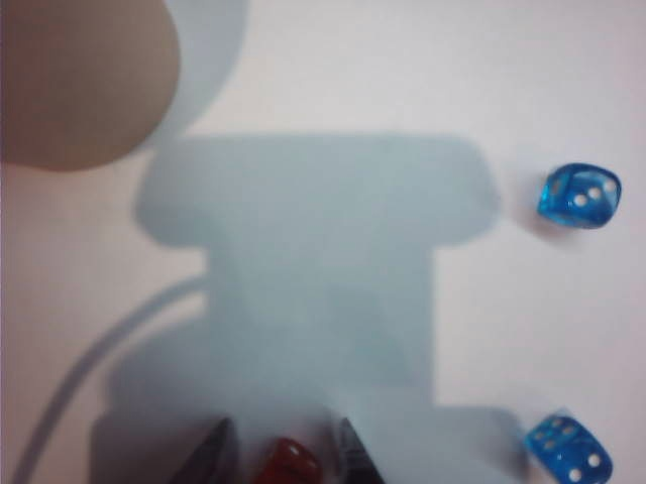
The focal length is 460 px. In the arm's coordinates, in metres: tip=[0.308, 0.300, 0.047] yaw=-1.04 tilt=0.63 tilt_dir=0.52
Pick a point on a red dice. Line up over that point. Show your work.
Red dice: pixel (293, 464)
Where the gripper would land: (291, 402)
Offset right in the picture ≈ 0.001 m
Offset up in the picture ≈ -0.011 m
Picture right, in the arm's axes = (cos(yaw), sin(yaw)) = (cos(-1.04), sin(-1.04)) = (0.506, -0.862)
Picture up, in the arm's axes = (-sin(yaw), cos(yaw)) = (0.862, 0.506)
Move = offset right · picture right + offset up · picture up = 0.001 · (0.506, -0.862) + (-0.011) · (0.862, 0.506) = (-0.009, -0.006) m
Goal = tip + move = (0.308, 0.300) + (-0.009, -0.006) = (0.299, 0.294) m
Length of the move = √((-0.009)² + (-0.006)²) = 0.011 m
Lined up already (within 0.02 m)? 0.011 < 0.02, so yes
